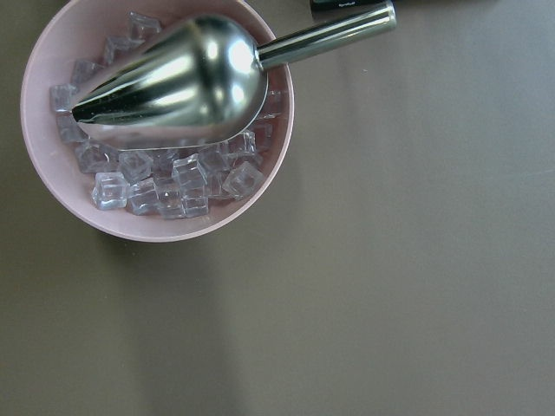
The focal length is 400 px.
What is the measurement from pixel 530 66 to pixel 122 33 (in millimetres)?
381

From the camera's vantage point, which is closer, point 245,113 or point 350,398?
point 245,113

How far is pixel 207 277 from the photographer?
0.387m

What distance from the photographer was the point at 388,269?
389 millimetres

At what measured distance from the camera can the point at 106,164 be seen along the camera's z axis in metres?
0.329

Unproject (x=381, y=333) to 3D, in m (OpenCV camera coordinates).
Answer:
(0.100, 0.123, 0.389)

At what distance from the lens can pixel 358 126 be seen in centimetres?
38.9

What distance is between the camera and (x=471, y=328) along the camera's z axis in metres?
0.390

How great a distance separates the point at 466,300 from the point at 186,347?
0.275m

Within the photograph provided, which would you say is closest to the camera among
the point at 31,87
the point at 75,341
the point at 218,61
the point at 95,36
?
the point at 218,61

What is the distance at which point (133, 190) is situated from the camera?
331mm

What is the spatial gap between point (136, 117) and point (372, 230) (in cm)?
23.5

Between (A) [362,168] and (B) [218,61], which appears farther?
(A) [362,168]

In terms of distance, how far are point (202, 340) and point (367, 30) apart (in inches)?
11.96

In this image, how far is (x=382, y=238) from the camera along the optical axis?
0.389m

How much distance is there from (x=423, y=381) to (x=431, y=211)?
0.545ft

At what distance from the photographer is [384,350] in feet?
1.275

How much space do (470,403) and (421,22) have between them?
1.228 ft

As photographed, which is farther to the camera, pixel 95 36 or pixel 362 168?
pixel 362 168

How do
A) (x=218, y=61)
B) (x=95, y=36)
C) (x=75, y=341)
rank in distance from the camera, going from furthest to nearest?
(x=75, y=341) → (x=95, y=36) → (x=218, y=61)

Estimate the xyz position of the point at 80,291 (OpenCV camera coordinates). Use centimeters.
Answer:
(-19.1, 8.2, 38.5)

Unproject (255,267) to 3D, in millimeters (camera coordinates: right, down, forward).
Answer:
(-22, 59, 388)

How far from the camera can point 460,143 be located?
0.390 meters
